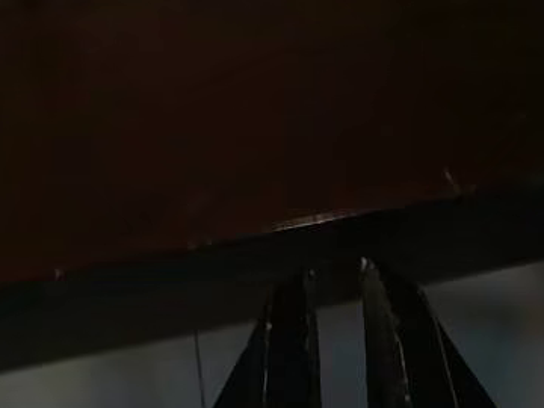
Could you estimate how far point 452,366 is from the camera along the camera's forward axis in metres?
0.077

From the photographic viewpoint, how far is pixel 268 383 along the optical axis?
79 mm

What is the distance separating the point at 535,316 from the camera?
31.65 inches

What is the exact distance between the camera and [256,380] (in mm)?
80
